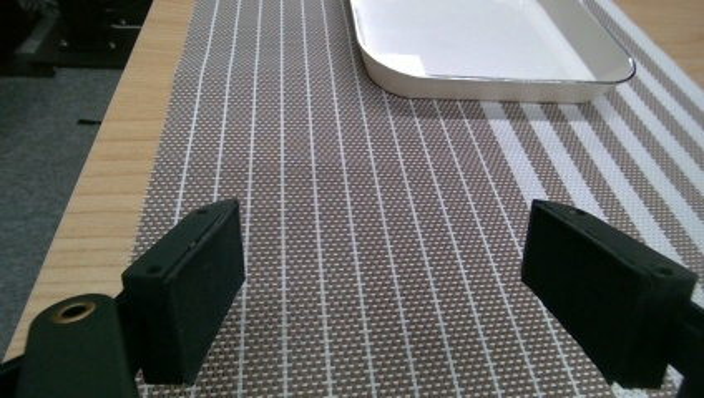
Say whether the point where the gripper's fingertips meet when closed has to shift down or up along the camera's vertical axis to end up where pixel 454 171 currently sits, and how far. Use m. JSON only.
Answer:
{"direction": "up", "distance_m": 0.020}

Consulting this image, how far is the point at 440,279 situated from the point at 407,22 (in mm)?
170

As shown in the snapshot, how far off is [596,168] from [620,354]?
0.130 meters

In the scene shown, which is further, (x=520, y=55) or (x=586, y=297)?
(x=520, y=55)

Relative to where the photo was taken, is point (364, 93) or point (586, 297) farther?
point (364, 93)

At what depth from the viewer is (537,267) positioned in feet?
0.293

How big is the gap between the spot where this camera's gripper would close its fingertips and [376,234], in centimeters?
2.3

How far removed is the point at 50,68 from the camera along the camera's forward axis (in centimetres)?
103.8

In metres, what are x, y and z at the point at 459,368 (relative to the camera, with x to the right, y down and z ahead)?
(0.033, 0.053, 0.112)

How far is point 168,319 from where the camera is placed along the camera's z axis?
2.47 inches

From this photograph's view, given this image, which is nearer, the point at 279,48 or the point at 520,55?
the point at 279,48

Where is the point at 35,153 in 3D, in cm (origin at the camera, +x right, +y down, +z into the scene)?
(-77.0, -11.2, 87.0)

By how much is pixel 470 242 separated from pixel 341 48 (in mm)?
130

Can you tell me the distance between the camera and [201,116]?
160 millimetres

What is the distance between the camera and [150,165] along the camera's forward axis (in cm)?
14.3

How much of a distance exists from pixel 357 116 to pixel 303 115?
0.084 feet

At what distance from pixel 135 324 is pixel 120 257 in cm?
7.0

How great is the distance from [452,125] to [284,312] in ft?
0.384

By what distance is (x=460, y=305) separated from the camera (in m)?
0.124

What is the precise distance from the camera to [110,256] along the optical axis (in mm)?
120

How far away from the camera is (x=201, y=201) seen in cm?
13.6

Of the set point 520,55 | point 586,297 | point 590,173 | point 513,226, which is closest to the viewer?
point 586,297

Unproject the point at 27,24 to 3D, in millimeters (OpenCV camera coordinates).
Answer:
(-985, -532, 1088)

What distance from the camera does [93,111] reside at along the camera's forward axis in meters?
0.962

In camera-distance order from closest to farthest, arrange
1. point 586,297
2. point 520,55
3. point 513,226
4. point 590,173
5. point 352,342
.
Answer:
1. point 586,297
2. point 352,342
3. point 513,226
4. point 590,173
5. point 520,55

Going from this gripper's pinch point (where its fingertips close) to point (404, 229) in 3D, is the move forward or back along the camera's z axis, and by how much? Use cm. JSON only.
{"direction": "forward", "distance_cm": 2.5}

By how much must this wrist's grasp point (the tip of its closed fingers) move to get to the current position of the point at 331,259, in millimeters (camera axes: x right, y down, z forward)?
(-17, 14, 15)
